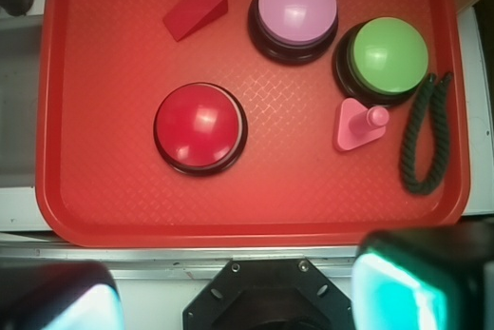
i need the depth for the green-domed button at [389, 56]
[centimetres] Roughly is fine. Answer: 27 centimetres.
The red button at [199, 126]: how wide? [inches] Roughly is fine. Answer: 3 inches.
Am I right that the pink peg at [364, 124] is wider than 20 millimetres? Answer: Yes.
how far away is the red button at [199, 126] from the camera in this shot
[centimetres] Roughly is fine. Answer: 26 centimetres.
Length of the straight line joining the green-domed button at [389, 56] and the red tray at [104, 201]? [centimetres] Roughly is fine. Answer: 29 centimetres.
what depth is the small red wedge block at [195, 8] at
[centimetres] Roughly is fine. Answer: 29 centimetres.
